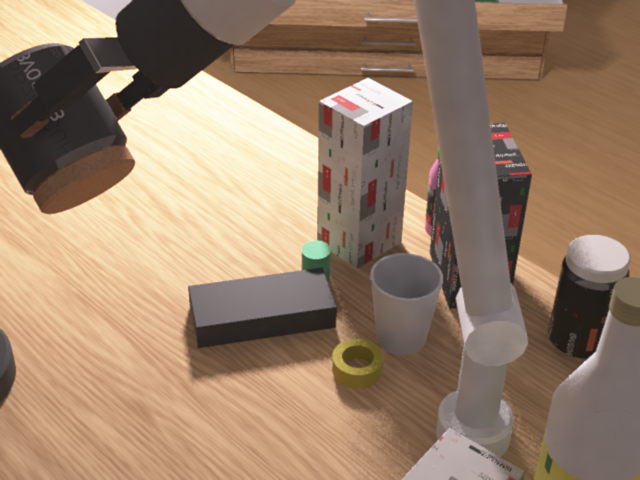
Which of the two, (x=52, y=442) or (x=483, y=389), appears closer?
(x=483, y=389)

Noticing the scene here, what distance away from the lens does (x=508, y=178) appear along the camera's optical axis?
100.1cm

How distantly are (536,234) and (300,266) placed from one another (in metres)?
1.302

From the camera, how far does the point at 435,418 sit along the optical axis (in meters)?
0.979

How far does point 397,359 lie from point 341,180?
0.666ft

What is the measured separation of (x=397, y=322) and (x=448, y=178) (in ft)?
0.919

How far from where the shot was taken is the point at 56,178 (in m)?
0.703

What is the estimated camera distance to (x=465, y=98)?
2.326 ft

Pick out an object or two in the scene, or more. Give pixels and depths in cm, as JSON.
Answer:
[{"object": "box", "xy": [362, 170], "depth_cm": 106.8}]

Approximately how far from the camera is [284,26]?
2810 mm

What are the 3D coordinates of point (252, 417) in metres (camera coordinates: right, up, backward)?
(-0.065, -0.170, -0.977)

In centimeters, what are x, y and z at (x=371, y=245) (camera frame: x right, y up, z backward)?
(5.8, -0.6, -114.9)

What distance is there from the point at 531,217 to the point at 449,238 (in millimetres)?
1373

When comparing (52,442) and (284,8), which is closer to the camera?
(284,8)

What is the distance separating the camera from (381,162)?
3.561ft

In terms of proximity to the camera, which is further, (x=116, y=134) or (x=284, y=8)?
(x=116, y=134)

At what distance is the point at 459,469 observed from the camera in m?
0.847

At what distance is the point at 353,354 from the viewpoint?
1.037 meters
